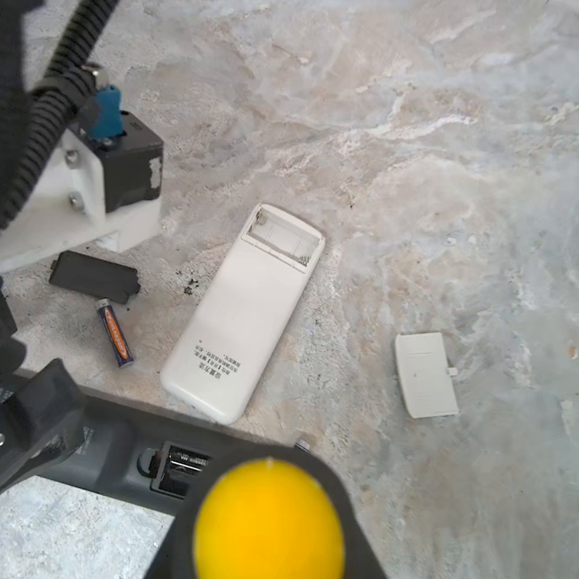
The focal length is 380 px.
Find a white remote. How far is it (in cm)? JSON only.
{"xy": [242, 316], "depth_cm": 23.3}
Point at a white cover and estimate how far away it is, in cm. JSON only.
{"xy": [425, 374], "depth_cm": 24.5}
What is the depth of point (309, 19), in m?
0.335
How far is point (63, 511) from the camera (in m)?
0.213
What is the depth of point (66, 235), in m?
0.144
